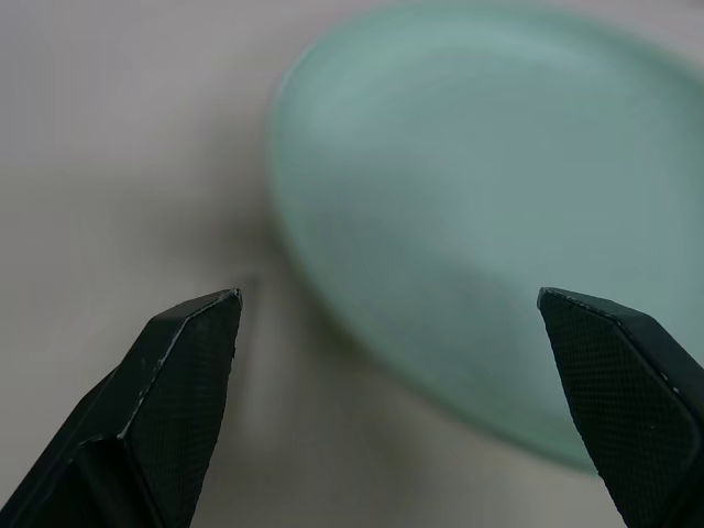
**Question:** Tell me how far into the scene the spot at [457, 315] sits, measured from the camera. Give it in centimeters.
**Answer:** 11.9 centimeters

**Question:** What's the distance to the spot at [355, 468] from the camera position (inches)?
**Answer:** 3.8 inches

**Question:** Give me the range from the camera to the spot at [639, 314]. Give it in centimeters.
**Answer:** 7.7 centimeters

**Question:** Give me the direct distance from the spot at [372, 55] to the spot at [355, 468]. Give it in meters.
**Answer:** 0.147 meters

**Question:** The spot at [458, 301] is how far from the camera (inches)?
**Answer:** 4.8 inches

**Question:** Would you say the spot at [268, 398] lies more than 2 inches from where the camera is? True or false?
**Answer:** true

